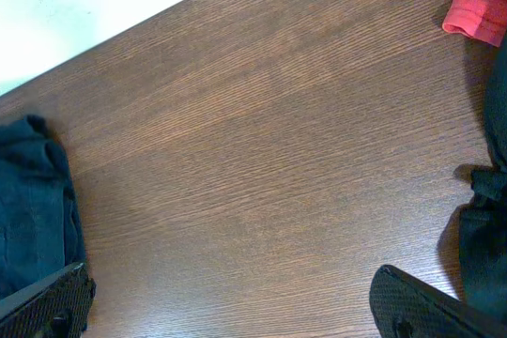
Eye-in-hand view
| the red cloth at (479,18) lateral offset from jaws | right 0.217 metres |
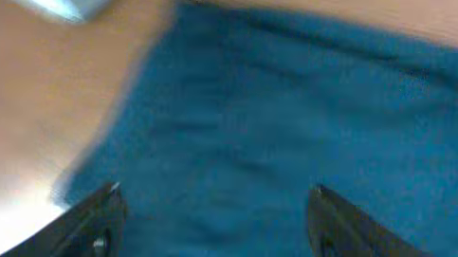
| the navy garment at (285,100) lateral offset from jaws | right 0.053 metres |
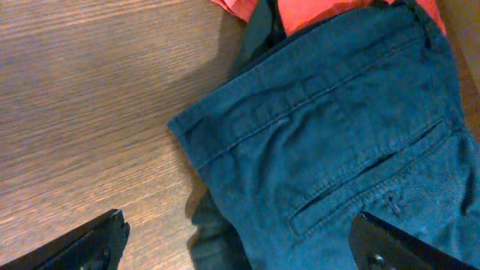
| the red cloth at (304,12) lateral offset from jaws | right 0.046 metres |
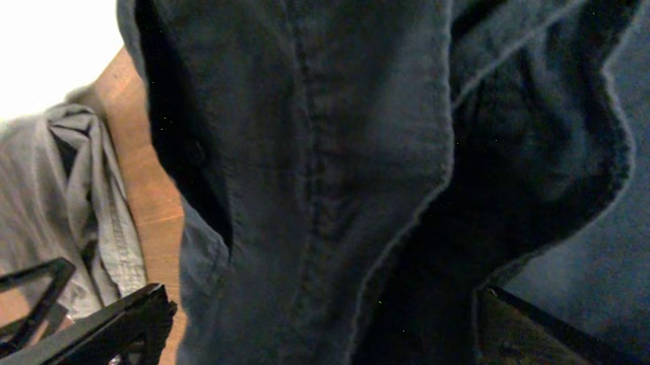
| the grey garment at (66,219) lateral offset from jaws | left 0.242 metres |
